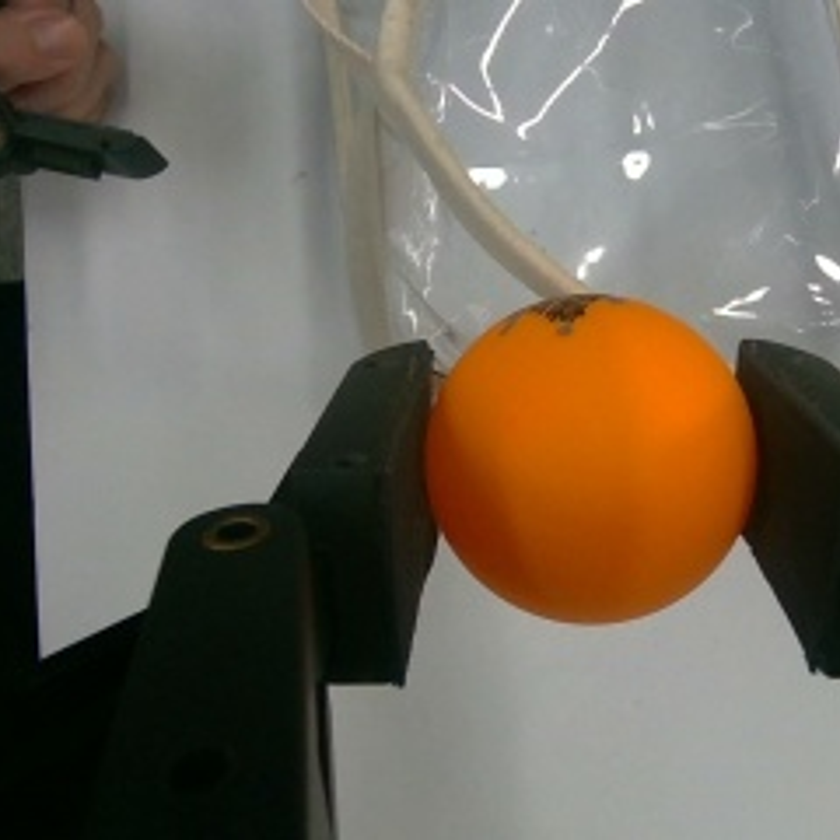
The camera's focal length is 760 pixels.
Operator: 2cm of clearance, enough for the orange ball? Yes or no?
Robot: no
Operator: Work out how far the bag at x=771, y=159 is from the orange ball at x=589, y=460. Measure in centimeters. Leave out the unit.
Robot: 30.3
Operator: When you look at this picture and think about how far things are from the camera, which would you say is nearer, the orange ball or the bag?
Robot: orange ball
